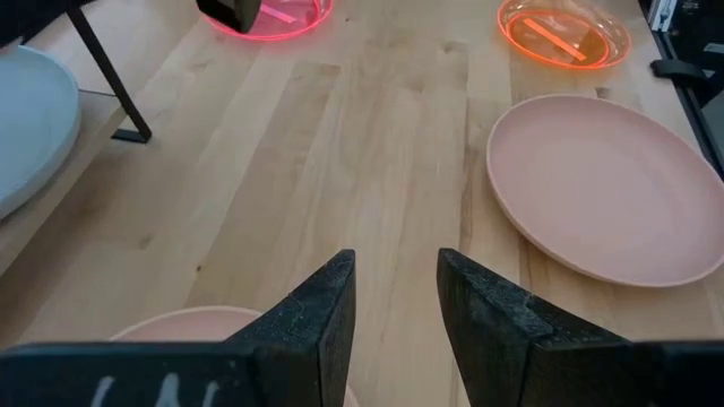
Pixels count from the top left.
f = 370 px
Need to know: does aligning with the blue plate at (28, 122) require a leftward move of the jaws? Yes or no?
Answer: yes
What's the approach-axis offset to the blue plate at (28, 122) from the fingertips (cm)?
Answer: 15.6 cm from the fingertips.
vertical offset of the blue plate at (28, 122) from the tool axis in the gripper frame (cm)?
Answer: It's 2.5 cm up in the gripper's frame.
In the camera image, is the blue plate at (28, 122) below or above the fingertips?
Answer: In the camera image, the blue plate at (28, 122) is above the fingertips.
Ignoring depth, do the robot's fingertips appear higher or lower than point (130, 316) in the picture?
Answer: In the picture, the robot's fingertips appear higher than point (130, 316).
